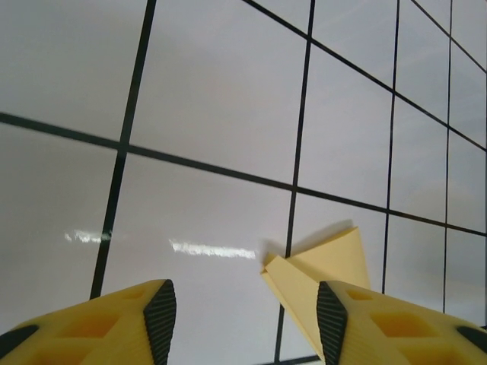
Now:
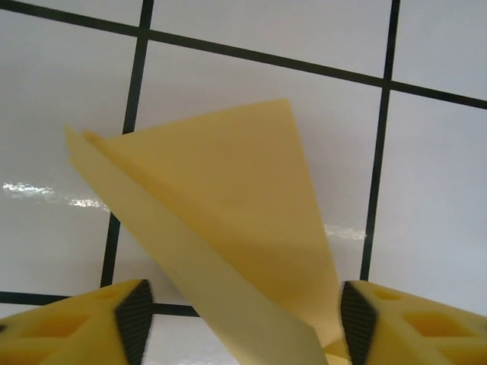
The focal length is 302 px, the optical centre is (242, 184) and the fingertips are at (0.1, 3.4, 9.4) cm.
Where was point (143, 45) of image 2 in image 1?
[294, 195]
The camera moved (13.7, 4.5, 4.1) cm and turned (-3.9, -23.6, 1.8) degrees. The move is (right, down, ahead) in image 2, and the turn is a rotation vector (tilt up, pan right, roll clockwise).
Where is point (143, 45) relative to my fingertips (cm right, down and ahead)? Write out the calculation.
Same point in image 1: (294, 195)
Lens distortion: small
Without the rotation = (294, 195) rotated by (3.9, 23.6, -1.8) degrees = (441, 170)
Parallax in x = 441 - 143 = 298 px
Pixels from centre = 441 - 242 = 199 px
Depth = (focal length · move right - pixels from centre · move ahead) / parallax = (302 · 13.7 - 199 · 4.1) / 298 = (4137.4 - 815.9) / 298 = 3321.5 / 298 = 11.1 cm
Right of the camera = (x - centre x) · depth / focal length = (143 - 242) · 11.1 / 302 = -3.6 cm
Down from the camera = (y - centre y) · depth / focal length = (45 - 184) · 11.1 / 302 = -5.1 cm
From the fingertips = (right, down, depth) - fingertips = (-3.6, -5.1, 11.1) - (0.1, 3.4, 9.4) = (-3.7, -8.5, 1.7) cm
Between the fingers? no
